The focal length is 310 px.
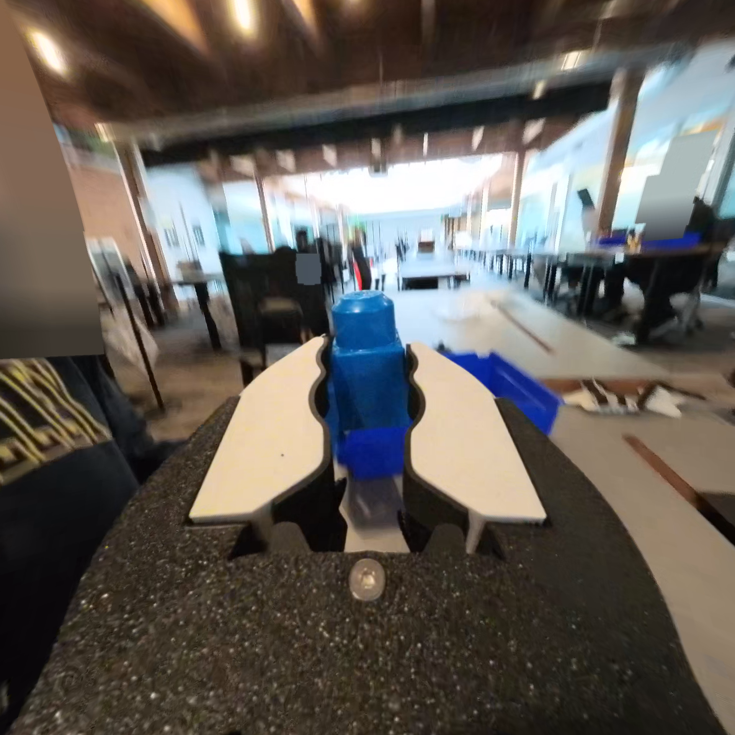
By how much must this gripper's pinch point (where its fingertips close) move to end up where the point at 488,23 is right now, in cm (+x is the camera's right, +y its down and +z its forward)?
(135.7, -385.1, 332.3)

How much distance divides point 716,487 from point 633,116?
564.4cm

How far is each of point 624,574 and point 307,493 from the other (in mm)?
59

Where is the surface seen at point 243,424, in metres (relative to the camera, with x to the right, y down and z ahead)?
(-0.033, 0.015, 0.082)

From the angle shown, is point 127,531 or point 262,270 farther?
point 262,270

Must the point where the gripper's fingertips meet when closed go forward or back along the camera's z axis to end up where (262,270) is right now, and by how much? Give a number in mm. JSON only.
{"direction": "forward", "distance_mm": 1256}

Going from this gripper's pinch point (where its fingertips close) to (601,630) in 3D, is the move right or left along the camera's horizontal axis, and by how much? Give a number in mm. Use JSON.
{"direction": "right", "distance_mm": 35}

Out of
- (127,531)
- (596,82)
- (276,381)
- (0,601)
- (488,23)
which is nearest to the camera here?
(127,531)

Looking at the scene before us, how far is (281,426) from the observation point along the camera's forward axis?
3.23 inches

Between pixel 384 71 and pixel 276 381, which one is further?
pixel 384 71

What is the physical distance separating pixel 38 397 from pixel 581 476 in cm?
34.8

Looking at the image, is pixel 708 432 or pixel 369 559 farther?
pixel 708 432

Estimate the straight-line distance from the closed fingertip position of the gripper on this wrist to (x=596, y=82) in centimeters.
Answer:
597.7

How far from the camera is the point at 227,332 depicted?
3.417 metres

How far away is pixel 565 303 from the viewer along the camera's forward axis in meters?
4.208

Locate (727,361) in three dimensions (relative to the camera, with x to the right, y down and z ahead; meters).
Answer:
(2.677, -0.044, 2.293)

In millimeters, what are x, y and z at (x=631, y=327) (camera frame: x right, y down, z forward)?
(2746, -412, 3208)

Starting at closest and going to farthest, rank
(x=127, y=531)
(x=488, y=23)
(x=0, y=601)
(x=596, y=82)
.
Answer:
(x=127, y=531) → (x=0, y=601) → (x=488, y=23) → (x=596, y=82)

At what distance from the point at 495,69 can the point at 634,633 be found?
17.326 ft

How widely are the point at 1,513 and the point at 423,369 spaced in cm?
28.2

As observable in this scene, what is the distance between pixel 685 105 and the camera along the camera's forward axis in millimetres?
4354

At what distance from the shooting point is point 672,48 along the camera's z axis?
131.79 inches

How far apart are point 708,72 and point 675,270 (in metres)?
3.873

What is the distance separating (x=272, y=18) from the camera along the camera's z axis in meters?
3.234

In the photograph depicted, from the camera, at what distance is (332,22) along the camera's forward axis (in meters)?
3.351

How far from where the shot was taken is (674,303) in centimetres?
310.6

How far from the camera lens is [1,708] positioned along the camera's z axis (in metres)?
0.184
